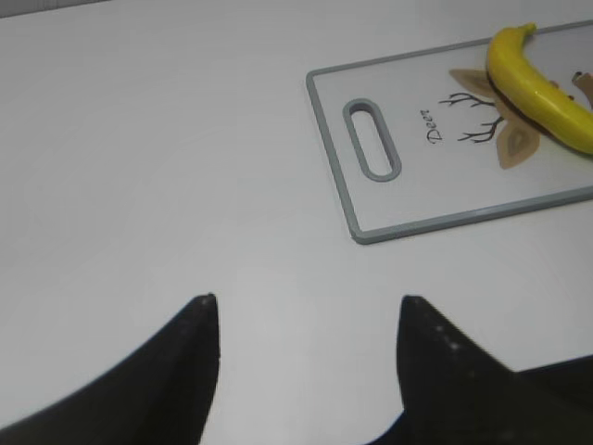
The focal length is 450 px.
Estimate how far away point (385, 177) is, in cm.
44.4
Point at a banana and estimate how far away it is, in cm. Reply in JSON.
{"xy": [530, 92], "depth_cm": 45.5}
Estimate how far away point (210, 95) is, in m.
0.526
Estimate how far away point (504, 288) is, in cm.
38.9
